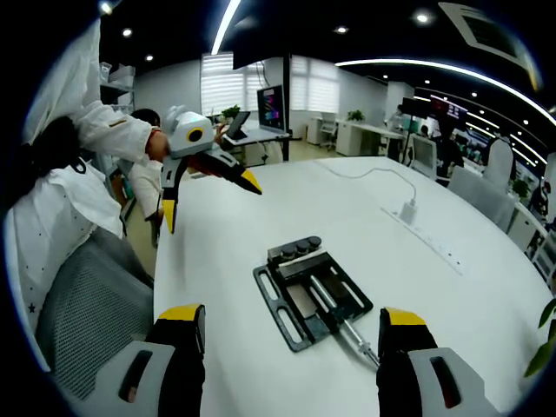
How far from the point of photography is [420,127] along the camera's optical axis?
2551 mm

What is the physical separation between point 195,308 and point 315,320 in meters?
0.16

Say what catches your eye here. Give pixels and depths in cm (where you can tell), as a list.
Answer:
- mesh chair (87, 313)
- vise (311, 291): 23.8 cm

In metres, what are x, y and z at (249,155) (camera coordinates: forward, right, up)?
(2.783, -0.571, 1.016)

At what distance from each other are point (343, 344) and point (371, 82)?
251.98 inches

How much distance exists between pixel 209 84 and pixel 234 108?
153.9 cm

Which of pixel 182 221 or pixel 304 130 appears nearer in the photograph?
pixel 182 221

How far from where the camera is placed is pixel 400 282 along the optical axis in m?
0.27

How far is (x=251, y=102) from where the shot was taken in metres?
3.72

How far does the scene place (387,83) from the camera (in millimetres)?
4129

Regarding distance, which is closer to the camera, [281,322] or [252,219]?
[281,322]

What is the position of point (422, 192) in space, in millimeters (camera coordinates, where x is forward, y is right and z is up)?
(590, 553, 110)

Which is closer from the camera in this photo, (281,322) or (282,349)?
(282,349)

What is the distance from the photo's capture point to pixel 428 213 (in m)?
0.46

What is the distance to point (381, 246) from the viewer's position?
345 mm

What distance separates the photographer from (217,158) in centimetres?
28.9

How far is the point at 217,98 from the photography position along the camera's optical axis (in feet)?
11.04

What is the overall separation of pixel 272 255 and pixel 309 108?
4.91 m
